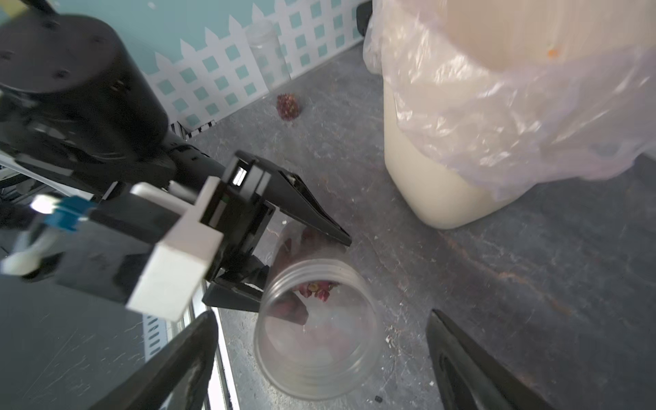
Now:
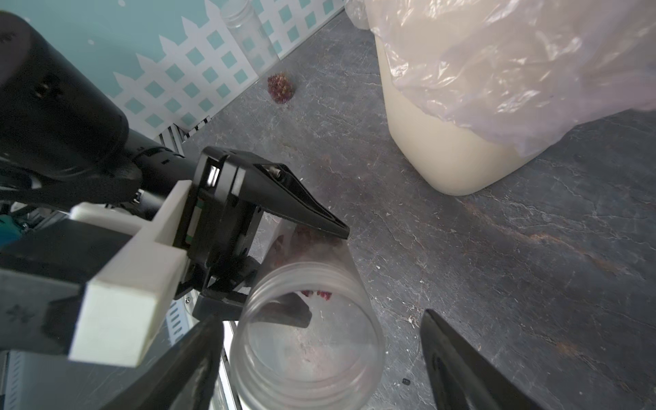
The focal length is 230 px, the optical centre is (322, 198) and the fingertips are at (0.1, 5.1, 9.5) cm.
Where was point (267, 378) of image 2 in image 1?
[281, 359]
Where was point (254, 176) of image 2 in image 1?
[278, 180]
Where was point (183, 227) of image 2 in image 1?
[206, 218]
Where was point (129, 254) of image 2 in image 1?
[183, 228]
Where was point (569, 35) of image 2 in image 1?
[533, 118]
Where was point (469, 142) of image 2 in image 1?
[455, 184]
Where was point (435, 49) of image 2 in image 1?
[435, 106]
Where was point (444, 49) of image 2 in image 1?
[443, 108]
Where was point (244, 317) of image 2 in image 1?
[265, 301]
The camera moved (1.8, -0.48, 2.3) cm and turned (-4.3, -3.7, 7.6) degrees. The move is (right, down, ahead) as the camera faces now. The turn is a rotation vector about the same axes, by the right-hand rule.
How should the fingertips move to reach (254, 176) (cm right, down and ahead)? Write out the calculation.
Same point in image 1: (278, 180)
Lens distortion: small
With the camera's turn undone = (278, 180) rotated by (4.3, 3.7, -7.6) degrees = (290, 168)
Parallax in x = 290 - 254 = 36 px
Pixels from centre = 290 - 322 = -32 px
Depth = (focal length * move right - pixels from centre * move ahead) / parallax = (230 * 1.8 - (-32) * 2.3) / 36 = (414 - (-73.6)) / 36 = 487.6 / 36 = 13.5 cm
Right of the camera = (x - centre x) * depth / focal length = (254 - 322) * 13.5 / 230 = -4.0 cm
Down from the camera = (y - centre y) * depth / focal length = (176 - 198) * 13.5 / 230 = -1.3 cm
From the fingertips = (right, down, depth) - fingertips = (-4.0, -1.3, 13.5) - (0.1, 5.1, 9.5) = (-4.1, -6.4, 4.0) cm
Would the fingertips close on that exact spot? no
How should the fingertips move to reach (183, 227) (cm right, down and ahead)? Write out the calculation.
Same point in image 1: (206, 218)
Lens distortion: small
With the camera's turn undone = (206, 218) rotated by (4.3, 3.7, -7.6) degrees = (227, 214)
Parallax in x = 227 - 183 = 44 px
Pixels from centre = 227 - 322 = -95 px
Depth = (focal length * move right - pixels from centre * move ahead) / parallax = (230 * 1.8 - (-95) * 2.3) / 44 = (414 - (-218.5)) / 44 = 632.5 / 44 = 14.4 cm
Right of the camera ≈ -8.8 cm
Down from the camera ≈ 1.7 cm
From the fingertips = (right, down, depth) - fingertips = (-8.8, 1.7, 14.4) - (0.1, 5.1, 9.5) = (-8.9, -3.4, 4.9) cm
Would the fingertips close on that exact spot? no
